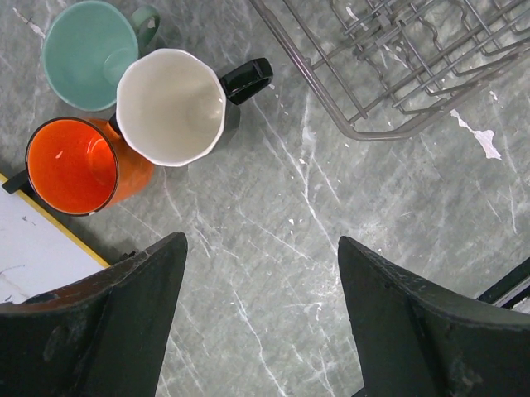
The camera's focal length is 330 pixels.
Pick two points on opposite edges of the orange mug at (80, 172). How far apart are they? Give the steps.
Real span ≈ 9.2 cm
Edge pixels: (65, 212), (101, 120)
Span in the image = √((101 − 65)² + (212 − 120)²) = 99 px
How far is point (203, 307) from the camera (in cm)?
39.7
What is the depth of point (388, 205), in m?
0.35
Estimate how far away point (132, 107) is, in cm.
23.8
